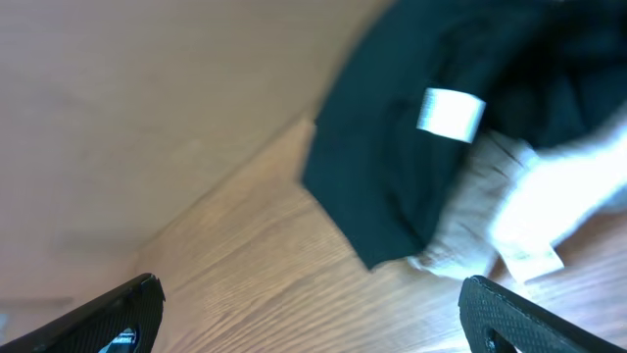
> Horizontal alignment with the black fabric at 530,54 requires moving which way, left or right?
Right.
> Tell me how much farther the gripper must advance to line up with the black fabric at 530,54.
14.5 cm.
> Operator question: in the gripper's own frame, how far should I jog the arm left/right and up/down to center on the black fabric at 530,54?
14.0 cm to the right, 5.8 cm up.
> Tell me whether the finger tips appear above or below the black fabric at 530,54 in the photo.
Below.
